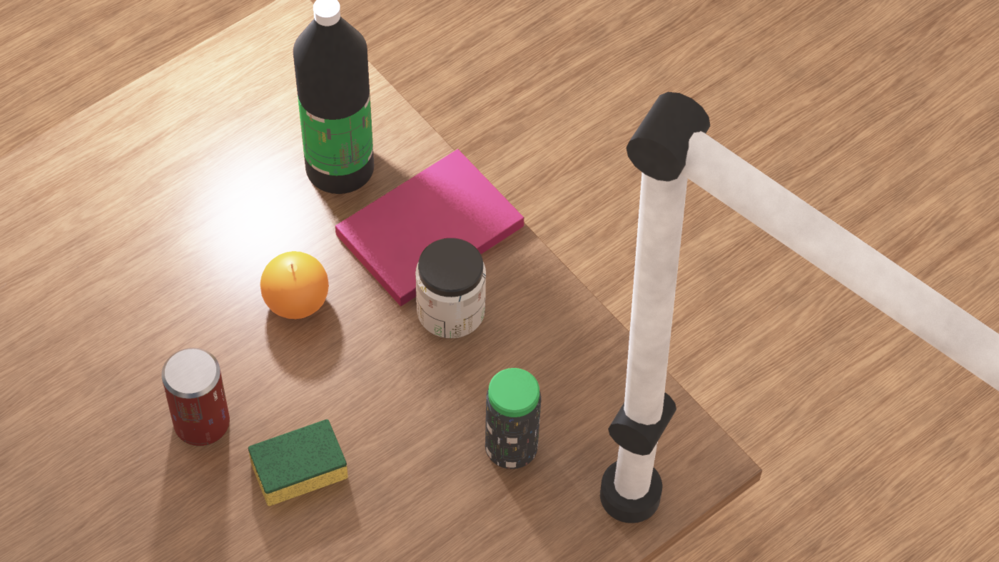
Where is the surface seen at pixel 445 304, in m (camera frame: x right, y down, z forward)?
(-0.063, 0.027, 2.386)

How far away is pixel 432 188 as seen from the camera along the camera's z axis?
8.368 feet

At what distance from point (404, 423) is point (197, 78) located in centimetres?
58.7

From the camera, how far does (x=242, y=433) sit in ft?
7.82

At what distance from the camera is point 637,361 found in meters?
2.06

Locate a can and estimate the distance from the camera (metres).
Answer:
[195, 396], 2.272 metres

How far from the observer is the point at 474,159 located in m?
3.47

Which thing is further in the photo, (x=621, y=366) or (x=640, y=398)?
(x=621, y=366)

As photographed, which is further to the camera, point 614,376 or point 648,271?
point 614,376

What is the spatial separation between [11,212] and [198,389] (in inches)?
17.27

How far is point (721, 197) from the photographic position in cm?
176.2

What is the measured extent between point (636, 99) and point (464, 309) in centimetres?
123.1

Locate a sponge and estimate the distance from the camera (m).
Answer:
(297,462), 2.320 m

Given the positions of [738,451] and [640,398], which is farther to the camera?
[738,451]

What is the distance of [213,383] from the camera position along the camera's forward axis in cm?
228.0

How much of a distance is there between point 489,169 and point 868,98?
685 millimetres

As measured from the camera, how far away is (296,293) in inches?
94.91

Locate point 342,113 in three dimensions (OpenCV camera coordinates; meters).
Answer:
(-0.189, -0.201, 2.432)

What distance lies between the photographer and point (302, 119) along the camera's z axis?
247.7cm
